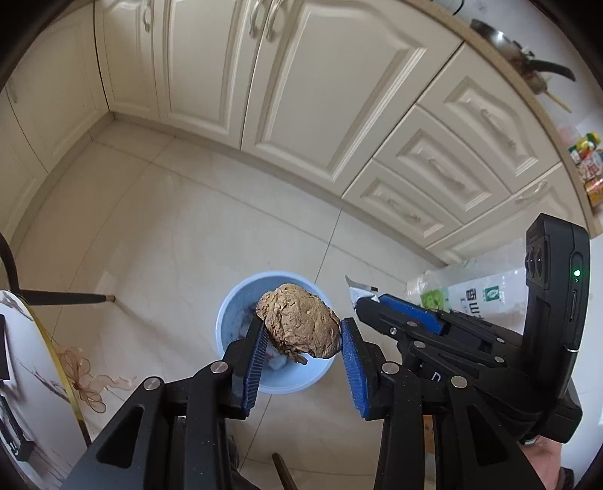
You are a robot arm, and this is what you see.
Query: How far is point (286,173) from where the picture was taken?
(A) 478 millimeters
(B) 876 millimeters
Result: B
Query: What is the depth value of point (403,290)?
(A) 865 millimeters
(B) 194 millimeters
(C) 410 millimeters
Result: A
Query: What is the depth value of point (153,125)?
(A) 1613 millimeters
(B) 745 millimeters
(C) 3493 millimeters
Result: B
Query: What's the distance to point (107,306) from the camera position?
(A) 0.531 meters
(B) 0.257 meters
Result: A
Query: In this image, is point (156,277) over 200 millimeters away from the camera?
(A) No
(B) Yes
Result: B
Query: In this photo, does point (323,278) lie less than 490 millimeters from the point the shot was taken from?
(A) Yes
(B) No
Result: B
